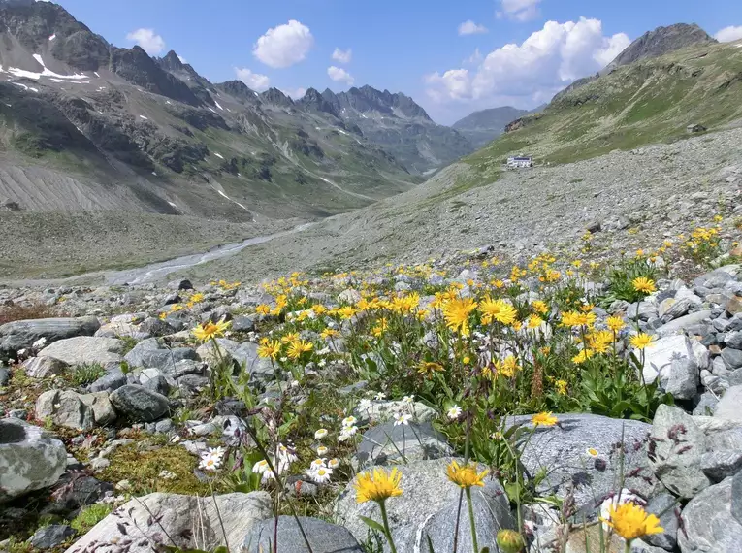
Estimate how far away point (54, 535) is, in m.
2.82
